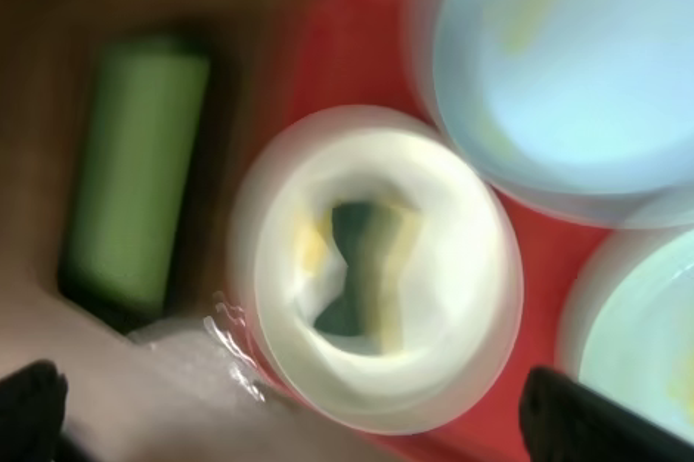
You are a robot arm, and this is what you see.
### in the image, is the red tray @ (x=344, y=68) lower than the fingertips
No.

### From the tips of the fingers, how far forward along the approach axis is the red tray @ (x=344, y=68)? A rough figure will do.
27 cm more.

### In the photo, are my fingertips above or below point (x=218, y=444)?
In the photo, the fingertips are above point (x=218, y=444).

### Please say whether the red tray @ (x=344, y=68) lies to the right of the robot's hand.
Yes

